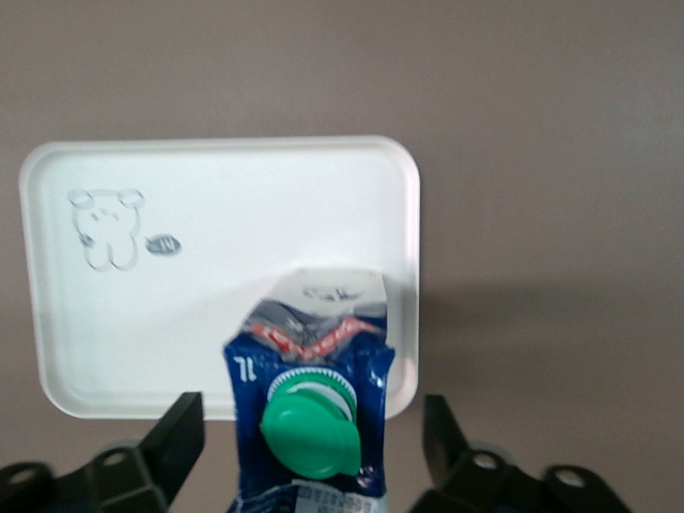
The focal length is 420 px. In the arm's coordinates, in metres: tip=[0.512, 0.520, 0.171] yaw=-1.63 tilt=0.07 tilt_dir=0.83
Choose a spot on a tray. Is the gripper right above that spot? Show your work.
Tray: pixel (157, 239)
Going straight down, the gripper lands at: (317, 408)
Offset right in the picture ≈ -0.145 m
Offset up in the picture ≈ 0.065 m
Picture right, in the arm's axes = (cos(yaw), sin(yaw)) = (cos(-1.63), sin(-1.63)) = (-0.059, -0.998)
Picture up, in the arm's axes = (-sin(yaw), cos(yaw)) = (0.998, -0.059)
Move = offset right × picture right + offset up × picture up = -0.145 × (-0.059, -0.998) + 0.065 × (0.998, -0.059) = (0.073, 0.141) m
Target = tip + move = (0.512, 0.520) + (0.073, 0.141) = (0.585, 0.661) m
Distance to move = √(0.073² + 0.141²) = 0.159 m
Lined up (within 0.02 m)? 0.159 ≥ 0.02, so no
